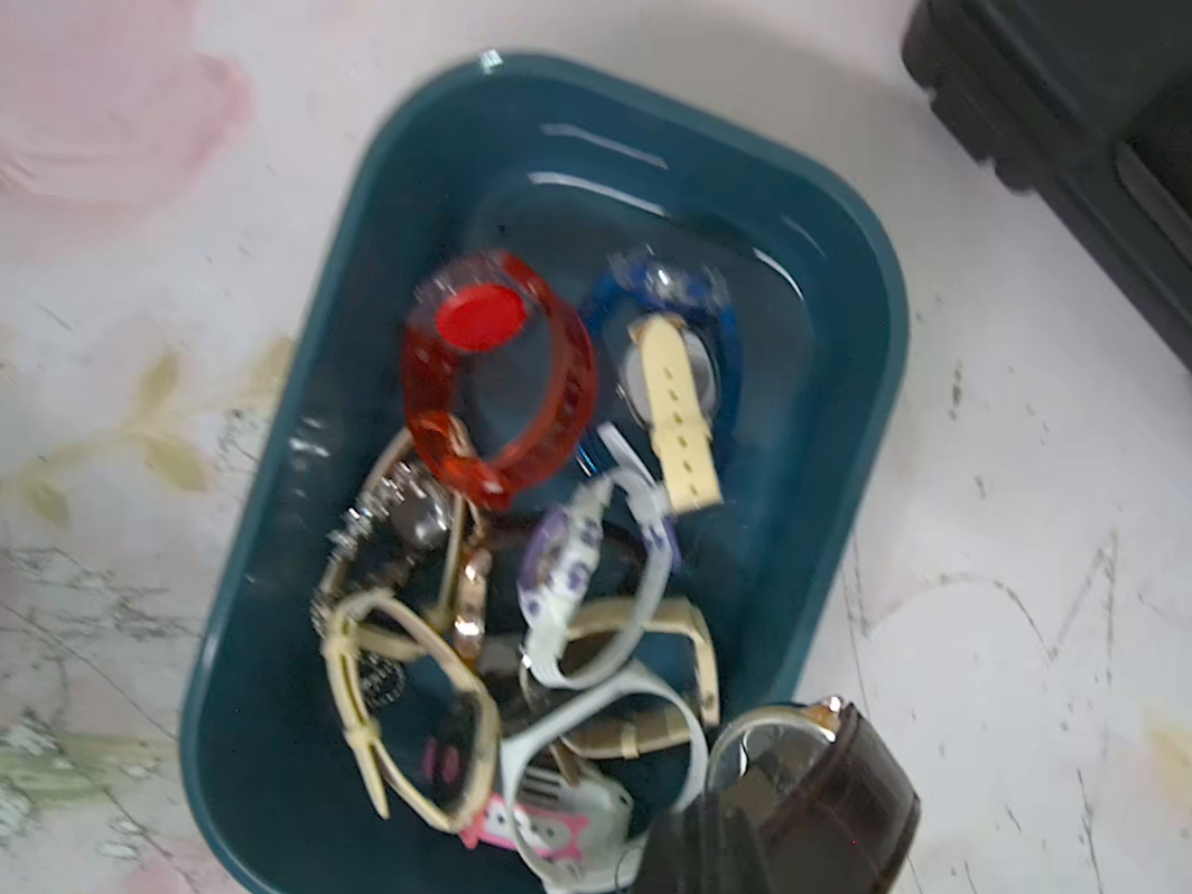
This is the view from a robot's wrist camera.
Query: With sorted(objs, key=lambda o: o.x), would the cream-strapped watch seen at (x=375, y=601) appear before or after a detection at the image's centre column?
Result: before
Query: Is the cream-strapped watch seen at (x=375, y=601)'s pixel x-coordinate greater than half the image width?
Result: no
